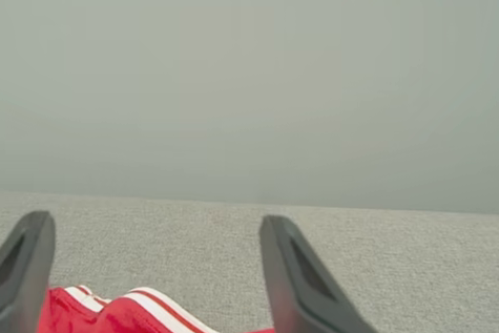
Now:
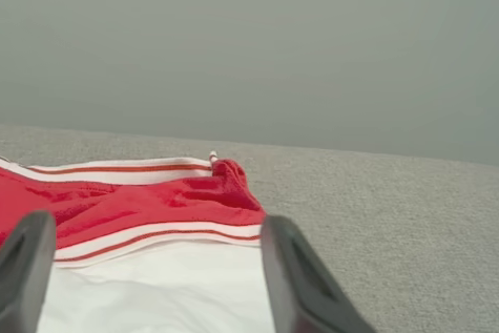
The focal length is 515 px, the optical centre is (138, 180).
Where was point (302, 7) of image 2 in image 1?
[381, 86]
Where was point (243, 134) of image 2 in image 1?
[344, 201]
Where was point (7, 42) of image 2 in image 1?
[123, 128]
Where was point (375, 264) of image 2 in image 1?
[467, 301]
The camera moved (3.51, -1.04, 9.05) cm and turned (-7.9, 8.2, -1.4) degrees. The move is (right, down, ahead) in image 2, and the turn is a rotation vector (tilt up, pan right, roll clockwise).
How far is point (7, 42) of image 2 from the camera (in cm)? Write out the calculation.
Match in image 1: (123, 128)
Lens distortion: small
Corrected for the turn = (123, 128) rotated by (7.9, -8.2, 1.4) degrees = (49, 52)
Shift in x = 49 - 7 = 42 px
Pixels from centre = 49 - 138 = -89 px
Depth = (focal length * move right - pixels from centre * move ahead) / shift = (515 * 3.51 - (-89) * 9.05) / 42 = (1807.65 - (-805.45)) / 42 = 2613.1 / 42 = 62.2 cm
